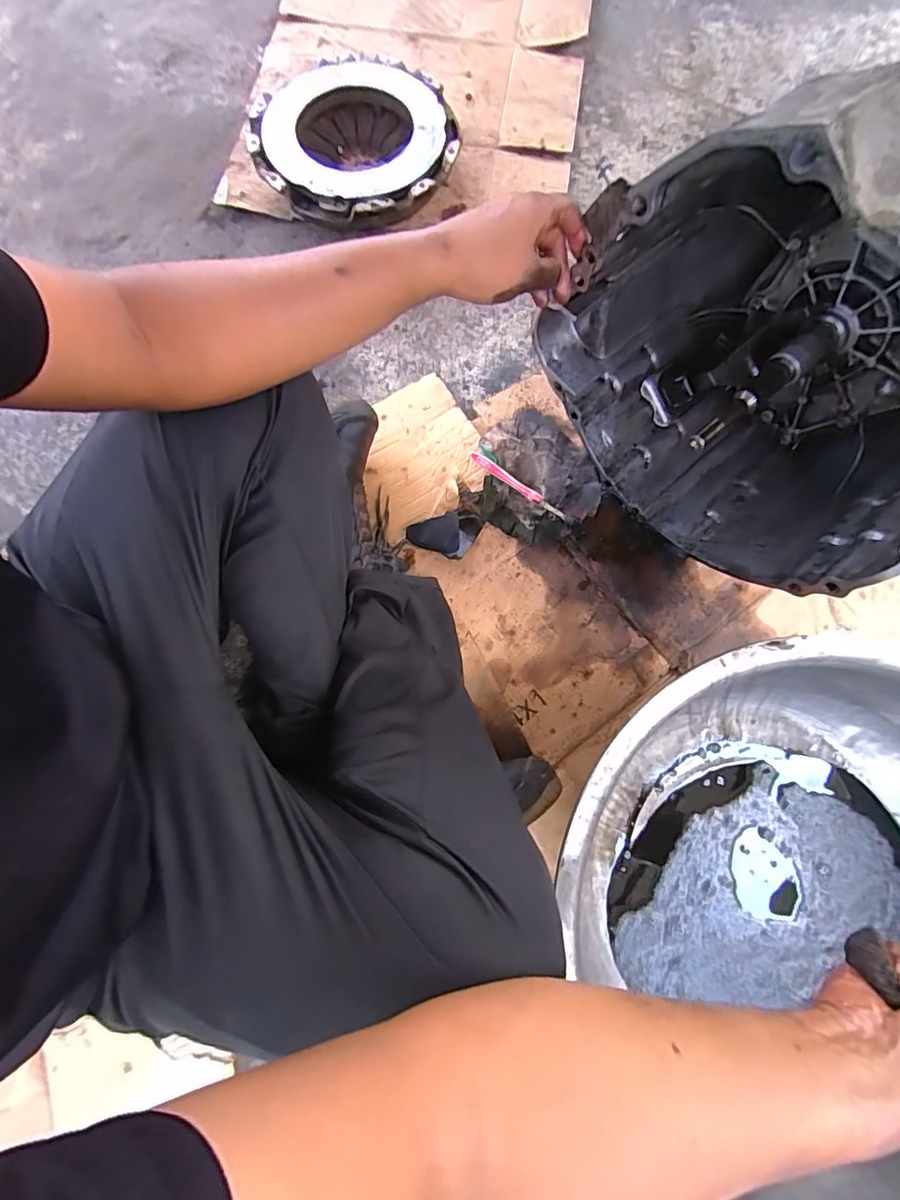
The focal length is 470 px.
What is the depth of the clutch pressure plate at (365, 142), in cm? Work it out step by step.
Endpoints: (245, 138), (459, 138)
True size: about 33.5 cm
Size in the image = 459 - 245 = 214 px
Distance = focal length * true size / size in the image = 470 * 33.5 / 214 = 73.6 cm
